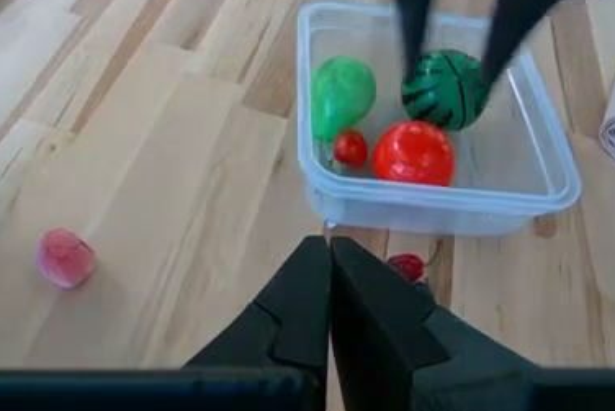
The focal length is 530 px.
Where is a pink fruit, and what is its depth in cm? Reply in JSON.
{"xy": [64, 261], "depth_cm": 28.9}
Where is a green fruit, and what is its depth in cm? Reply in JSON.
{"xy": [341, 92], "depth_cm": 36.7}
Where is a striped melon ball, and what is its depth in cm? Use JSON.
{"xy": [444, 85], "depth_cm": 36.7}
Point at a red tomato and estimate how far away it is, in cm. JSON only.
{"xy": [411, 153], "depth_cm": 33.8}
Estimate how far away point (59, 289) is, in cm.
29.5
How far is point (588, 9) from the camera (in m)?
0.56
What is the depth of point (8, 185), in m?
0.33
